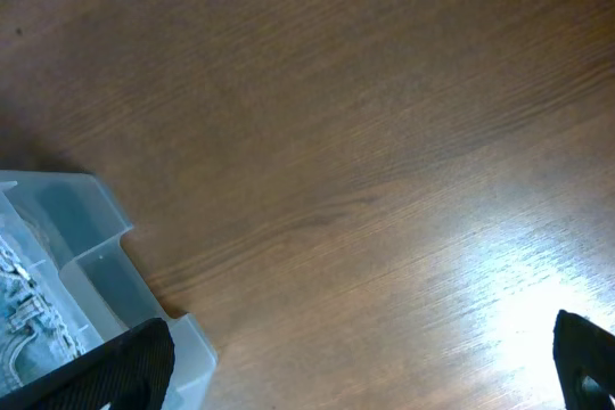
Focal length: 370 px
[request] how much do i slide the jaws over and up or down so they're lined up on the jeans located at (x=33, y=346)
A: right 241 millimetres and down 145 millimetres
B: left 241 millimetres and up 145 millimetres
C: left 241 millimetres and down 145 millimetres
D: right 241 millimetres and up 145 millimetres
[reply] C
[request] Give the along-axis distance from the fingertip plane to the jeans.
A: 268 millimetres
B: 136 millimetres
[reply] B
